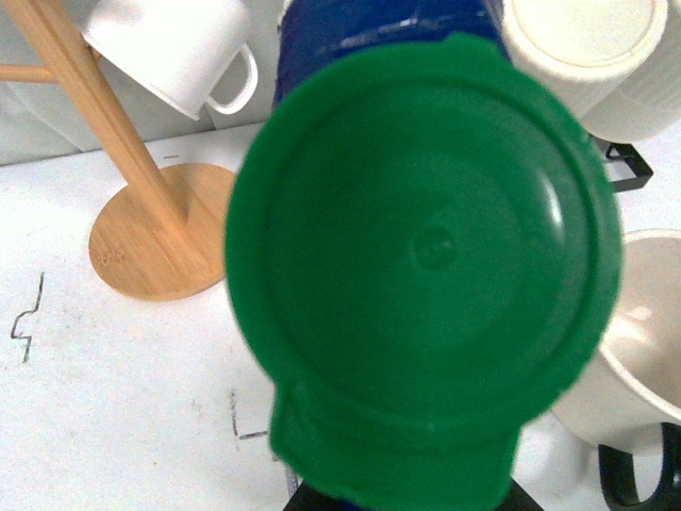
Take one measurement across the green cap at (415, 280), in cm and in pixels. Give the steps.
Physical size ≈ 5.4 cm
Edge pixels: (234, 307), (619, 250)
Size in the image = √((619 - 234)² + (307 - 250)²) = 389 px
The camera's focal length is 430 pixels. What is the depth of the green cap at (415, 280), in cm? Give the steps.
Depth = focal length × physical size / size in the image = 430 × 5.4 / 389 = 6.0 cm
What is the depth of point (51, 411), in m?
0.257
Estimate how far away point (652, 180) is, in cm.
33.4
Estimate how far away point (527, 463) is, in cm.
22.4
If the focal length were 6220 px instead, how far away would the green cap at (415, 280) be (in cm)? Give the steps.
Depth = focal length × physical size / size in the image = 6220 × 5.4 / 389 = 86.3 cm
